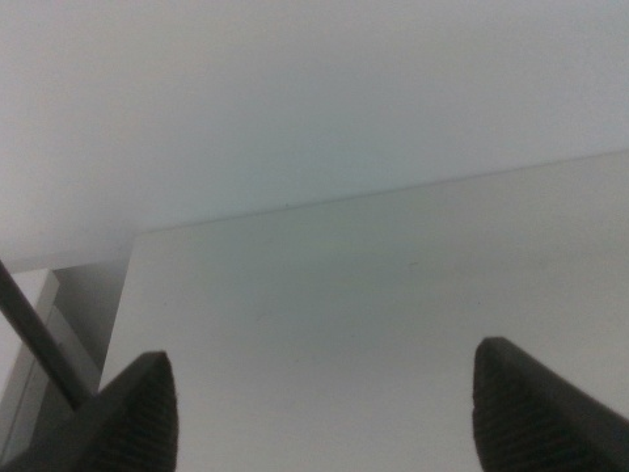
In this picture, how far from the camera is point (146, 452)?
approximately 100 mm

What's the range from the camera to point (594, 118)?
approximately 596 mm

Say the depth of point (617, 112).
approximately 591 mm

